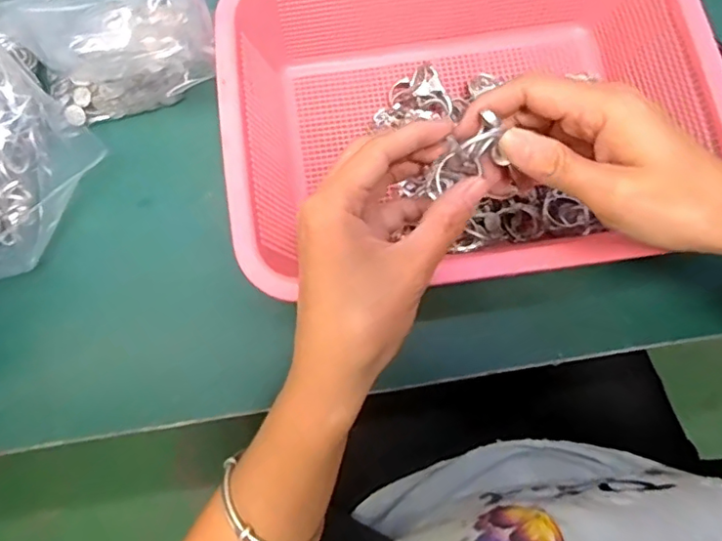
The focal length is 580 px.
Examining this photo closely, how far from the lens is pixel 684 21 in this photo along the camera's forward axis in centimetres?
35.7

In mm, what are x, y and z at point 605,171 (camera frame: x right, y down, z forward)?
(101, -43, 244)

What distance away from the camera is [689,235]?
0.799 feet

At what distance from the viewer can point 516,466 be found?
452mm

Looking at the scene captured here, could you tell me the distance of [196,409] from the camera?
54.8cm

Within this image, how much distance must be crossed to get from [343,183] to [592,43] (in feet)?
0.968

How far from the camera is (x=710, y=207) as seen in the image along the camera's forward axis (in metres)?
0.241

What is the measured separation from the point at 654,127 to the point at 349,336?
0.150m

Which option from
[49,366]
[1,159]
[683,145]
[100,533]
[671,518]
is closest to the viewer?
[683,145]

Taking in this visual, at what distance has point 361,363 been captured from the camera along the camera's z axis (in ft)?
0.805

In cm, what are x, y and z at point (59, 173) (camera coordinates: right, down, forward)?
(-22.0, -7.2, 40.0)

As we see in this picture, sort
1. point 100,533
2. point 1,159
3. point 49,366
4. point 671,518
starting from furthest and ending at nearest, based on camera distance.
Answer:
point 100,533, point 49,366, point 1,159, point 671,518

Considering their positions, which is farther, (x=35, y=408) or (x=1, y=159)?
(x=35, y=408)

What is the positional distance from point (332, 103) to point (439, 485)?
0.997ft

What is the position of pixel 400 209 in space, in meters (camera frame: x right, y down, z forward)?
(0.019, -0.033, 0.292)

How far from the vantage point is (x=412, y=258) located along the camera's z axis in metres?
0.248

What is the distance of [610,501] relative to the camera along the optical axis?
11.25 inches

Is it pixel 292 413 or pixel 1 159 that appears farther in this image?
pixel 1 159

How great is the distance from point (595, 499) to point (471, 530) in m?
0.060

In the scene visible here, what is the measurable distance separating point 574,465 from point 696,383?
2.706 ft

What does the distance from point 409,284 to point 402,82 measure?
22.4cm

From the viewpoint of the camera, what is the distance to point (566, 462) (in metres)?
0.457

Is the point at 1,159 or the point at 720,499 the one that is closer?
the point at 720,499
